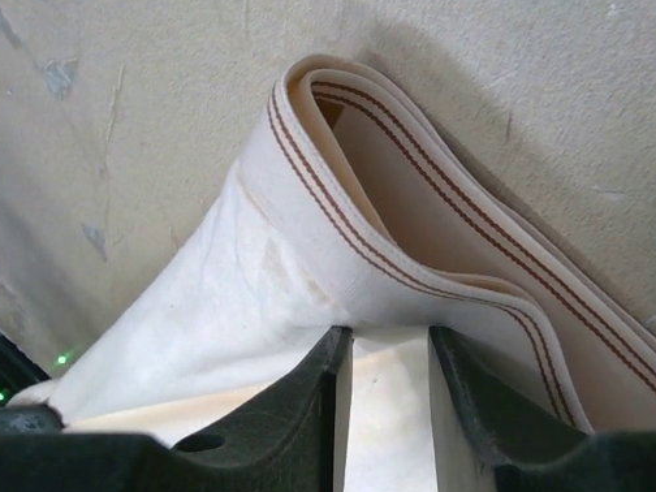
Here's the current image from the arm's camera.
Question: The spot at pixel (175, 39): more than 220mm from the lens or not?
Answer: No

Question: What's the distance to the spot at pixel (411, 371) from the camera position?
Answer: ~155mm

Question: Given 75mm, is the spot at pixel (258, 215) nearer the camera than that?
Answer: No

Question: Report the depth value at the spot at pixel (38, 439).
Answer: ~37mm

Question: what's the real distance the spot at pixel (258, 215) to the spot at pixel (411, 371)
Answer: ~59mm

